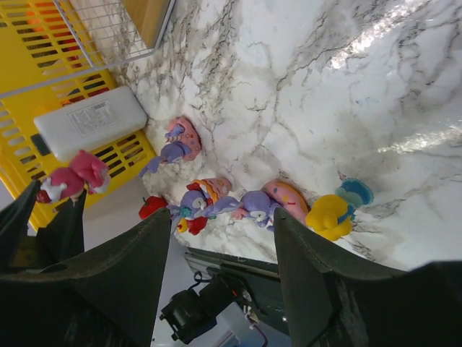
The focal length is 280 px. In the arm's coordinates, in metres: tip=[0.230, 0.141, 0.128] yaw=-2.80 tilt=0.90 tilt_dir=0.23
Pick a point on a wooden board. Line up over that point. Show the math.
Wooden board: at (148, 14)
Going straight down, the gripper lands at: (350, 129)
Gap right in the image ≈ -0.251 m
Gap up in the image ≈ 0.028 m
Image right, in the arm's axes = (cos(yaw), sin(yaw)) = (cos(-2.80), sin(-2.80)) = (-0.942, -0.335)
Image up, in the arm's axes = (-sin(yaw), cos(yaw)) = (0.335, -0.942)
Move = gap right × image right + gap up × image up = -0.251 × (-0.942, -0.335) + 0.028 × (0.335, -0.942) = (0.246, 0.058) m
Goal = tip + move = (0.230, 0.141) + (0.246, 0.058) = (0.476, 0.199) m
Distance to move = √(0.246² + 0.058²) = 0.253 m
Already lined up (within 0.02 m)? 0.253 ≥ 0.02, so no
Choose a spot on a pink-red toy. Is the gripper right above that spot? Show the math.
Pink-red toy: at (66, 182)
Going straight down, the gripper lands at: (350, 129)
Gap right in the image ≈ -0.164 m
Gap up in the image ≈ -0.069 m
Image right, in the arm's axes = (cos(yaw), sin(yaw)) = (cos(-2.80), sin(-2.80)) = (-0.942, -0.335)
Image up, in the arm's axes = (-sin(yaw), cos(yaw)) = (0.335, -0.942)
Move = gap right × image right + gap up × image up = -0.164 × (-0.942, -0.335) + (-0.069) × (0.335, -0.942) = (0.131, 0.120) m
Goal = tip + move = (0.230, 0.141) + (0.131, 0.120) = (0.361, 0.261) m
Distance to move = √(0.131² + 0.120²) = 0.178 m
Lined up (within 0.02 m)? 0.178 ≥ 0.02, so no
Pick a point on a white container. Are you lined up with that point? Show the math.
White container: at (90, 123)
Going straight down, the gripper lands at: (350, 129)
Gap right in the image ≈ -0.378 m
Gap up in the image ≈ -0.146 m (measured in the arm's xy plane; from this camera angle, the point appears above the landing spot)
Image right, in the arm's axes = (cos(yaw), sin(yaw)) = (cos(-2.80), sin(-2.80)) = (-0.942, -0.335)
Image up, in the arm's axes = (-sin(yaw), cos(yaw)) = (0.335, -0.942)
Move = gap right × image right + gap up × image up = -0.378 × (-0.942, -0.335) + (-0.146) × (0.335, -0.942) = (0.307, 0.264) m
Goal = tip + move = (0.230, 0.141) + (0.307, 0.264) = (0.537, 0.405) m
Distance to move = √(0.307² + 0.264²) = 0.405 m
Lined up (within 0.02 m)? 0.405 ≥ 0.02, so no
